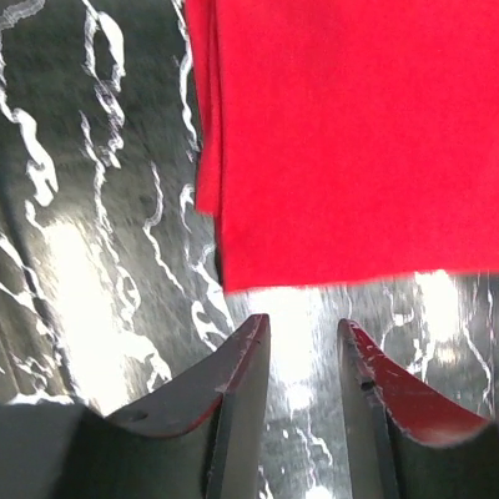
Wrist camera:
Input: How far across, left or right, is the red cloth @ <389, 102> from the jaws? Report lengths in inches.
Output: Estimate: 2.1 in right.
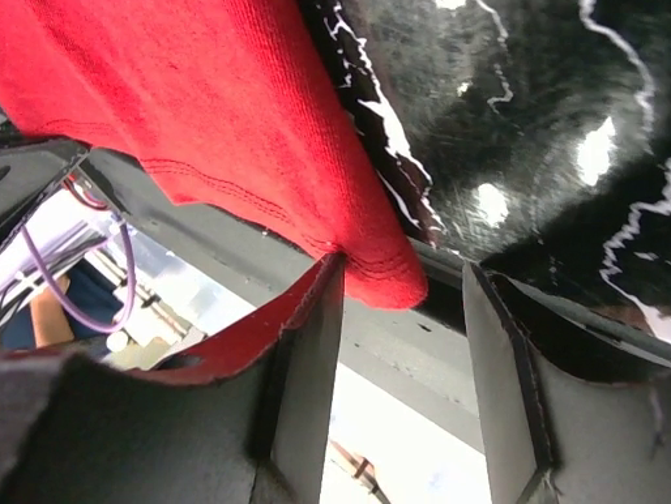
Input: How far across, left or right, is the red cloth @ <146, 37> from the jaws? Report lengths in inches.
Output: Estimate: 2.7 in left.
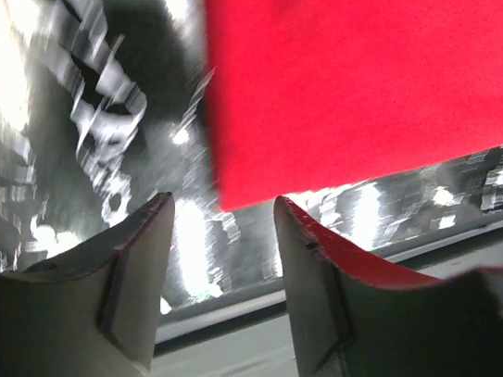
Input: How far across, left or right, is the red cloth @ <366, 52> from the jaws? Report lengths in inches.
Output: Estimate: 2.7 in right.
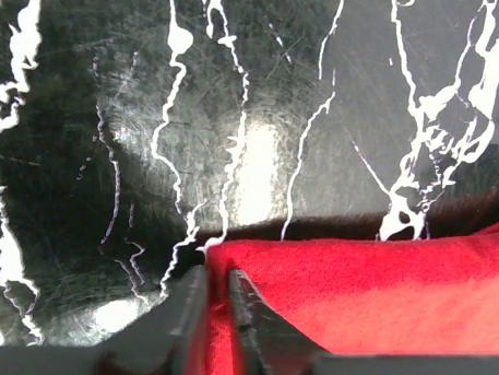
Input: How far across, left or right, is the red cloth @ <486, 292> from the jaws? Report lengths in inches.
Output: Estimate: 4.9 in right.
